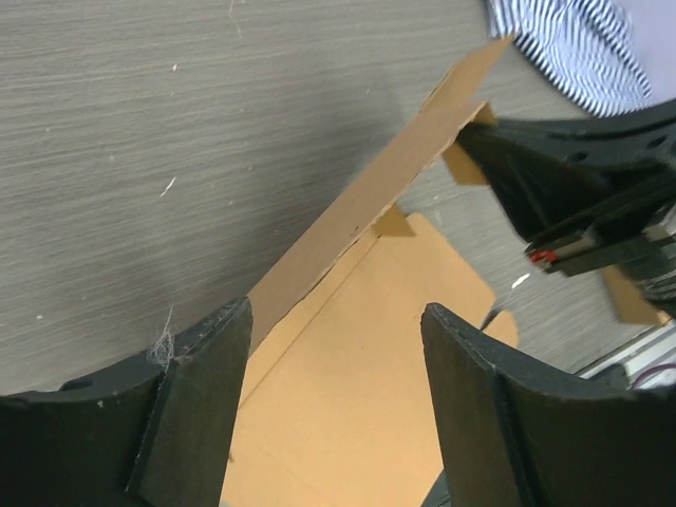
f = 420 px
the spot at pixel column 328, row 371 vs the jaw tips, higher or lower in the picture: lower
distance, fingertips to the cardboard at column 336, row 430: 340 mm
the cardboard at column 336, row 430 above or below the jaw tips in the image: below
